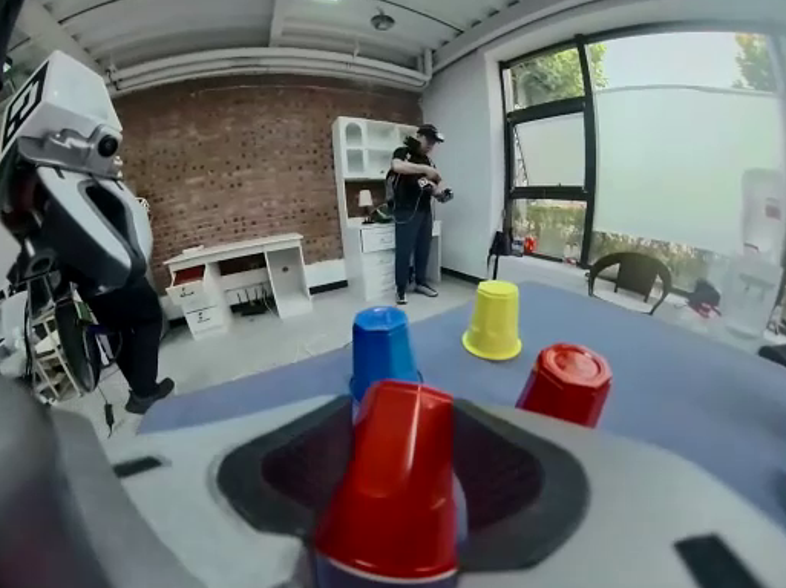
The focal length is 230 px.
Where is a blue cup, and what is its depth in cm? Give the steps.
Position in the image: (382, 346)
Edge pixels: (353, 360), (411, 346)
Apparent size = sqrt((411 - 353)^2 + (360 - 346)^2) = 60 px
True size ≈ 5.1 cm
Depth = focal length * true size / apparent size = 230 * 5.1 / 60 = 19.6 cm
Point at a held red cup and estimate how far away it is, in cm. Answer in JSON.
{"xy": [396, 480], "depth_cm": 8.1}
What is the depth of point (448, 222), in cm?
284.1
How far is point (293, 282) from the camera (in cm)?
229.7
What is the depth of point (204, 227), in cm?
186.2
